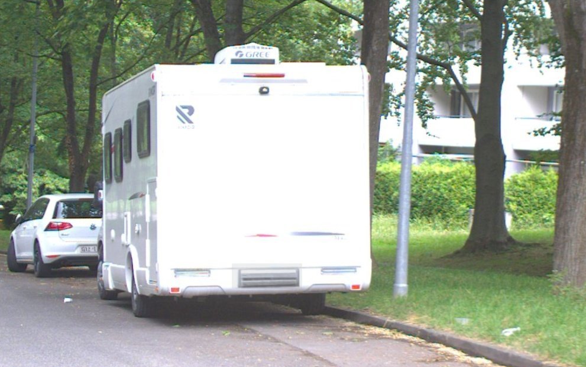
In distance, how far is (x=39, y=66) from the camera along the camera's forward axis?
51850mm

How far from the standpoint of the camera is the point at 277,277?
2136 centimetres

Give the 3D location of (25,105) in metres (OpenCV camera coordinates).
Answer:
(-7.18, -2.08, 54.26)

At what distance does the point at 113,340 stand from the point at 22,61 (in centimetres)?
3278

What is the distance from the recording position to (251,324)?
2216cm

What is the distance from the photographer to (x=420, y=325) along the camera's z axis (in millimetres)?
20181

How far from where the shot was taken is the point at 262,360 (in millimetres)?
17678

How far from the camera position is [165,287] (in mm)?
22155

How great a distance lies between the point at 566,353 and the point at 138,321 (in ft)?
24.9

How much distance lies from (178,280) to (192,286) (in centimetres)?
16

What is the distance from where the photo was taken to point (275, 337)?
66.4ft

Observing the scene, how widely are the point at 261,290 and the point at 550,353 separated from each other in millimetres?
5211

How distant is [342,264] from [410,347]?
8.83 feet

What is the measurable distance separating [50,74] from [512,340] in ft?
116

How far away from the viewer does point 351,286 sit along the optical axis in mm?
21465

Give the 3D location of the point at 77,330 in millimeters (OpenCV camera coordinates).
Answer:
(-2276, 1534, 21342)

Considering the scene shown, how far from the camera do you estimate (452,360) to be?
1764cm

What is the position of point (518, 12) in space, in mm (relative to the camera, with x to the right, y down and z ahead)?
(4903, -3709, 44383)
